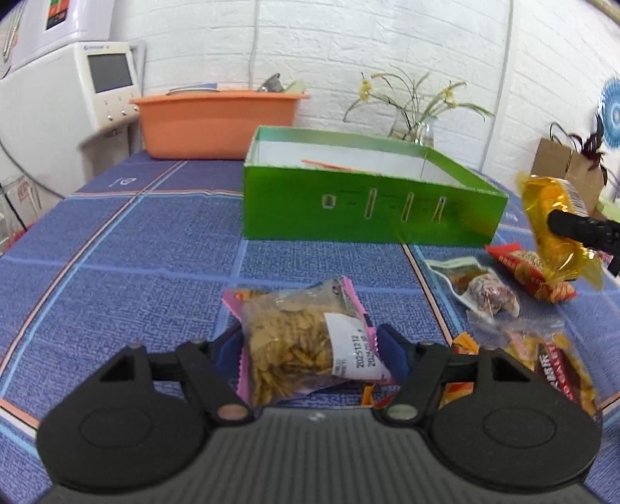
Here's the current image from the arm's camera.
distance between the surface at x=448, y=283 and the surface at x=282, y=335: 174 millimetres
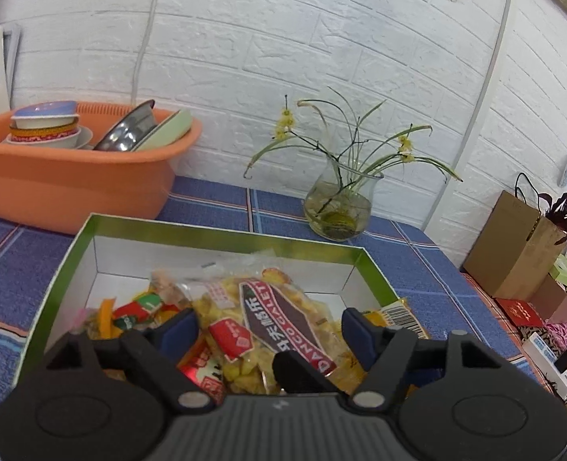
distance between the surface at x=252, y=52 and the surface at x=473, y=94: 462 millimetres
